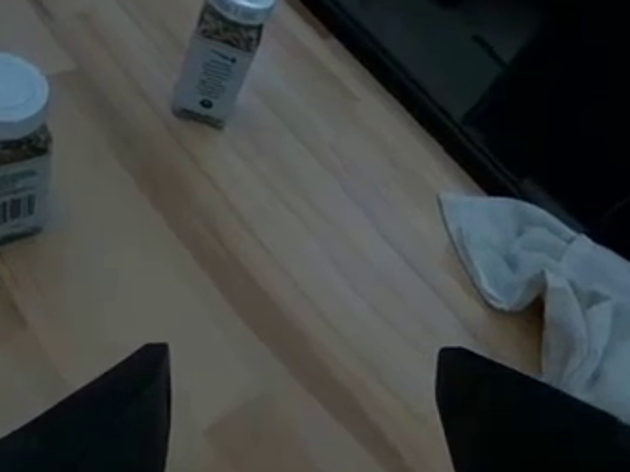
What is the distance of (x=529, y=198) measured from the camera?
0.546 meters

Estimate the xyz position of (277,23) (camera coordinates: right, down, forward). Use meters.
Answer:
(-0.037, -0.198, 0.567)

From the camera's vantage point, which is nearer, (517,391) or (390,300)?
(517,391)

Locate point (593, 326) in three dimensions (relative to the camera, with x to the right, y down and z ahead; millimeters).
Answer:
(194, 64, 436)

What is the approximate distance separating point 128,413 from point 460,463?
2.12 inches

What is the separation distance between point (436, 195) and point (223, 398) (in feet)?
0.882

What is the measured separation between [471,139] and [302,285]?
0.805ft

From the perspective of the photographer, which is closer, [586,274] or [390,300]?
[390,300]

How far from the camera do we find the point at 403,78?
0.575m

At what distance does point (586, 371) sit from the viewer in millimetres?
421

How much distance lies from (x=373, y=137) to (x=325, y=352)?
0.217 metres

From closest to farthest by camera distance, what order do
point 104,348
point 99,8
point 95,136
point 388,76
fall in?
1. point 104,348
2. point 95,136
3. point 99,8
4. point 388,76

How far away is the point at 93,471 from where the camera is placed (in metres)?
0.064

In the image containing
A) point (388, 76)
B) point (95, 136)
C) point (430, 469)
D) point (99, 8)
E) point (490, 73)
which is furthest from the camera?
point (490, 73)

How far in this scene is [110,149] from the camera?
0.408 metres

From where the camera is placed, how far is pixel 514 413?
0.267 feet

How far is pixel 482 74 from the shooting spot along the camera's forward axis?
237.3cm

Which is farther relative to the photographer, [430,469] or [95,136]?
[95,136]

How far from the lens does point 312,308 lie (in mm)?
405

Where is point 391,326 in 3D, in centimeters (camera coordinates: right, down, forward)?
(5.3, 6.4, 42.4)

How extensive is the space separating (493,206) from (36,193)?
0.370 meters

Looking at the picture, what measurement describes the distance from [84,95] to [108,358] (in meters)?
0.203

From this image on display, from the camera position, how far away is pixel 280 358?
374 millimetres
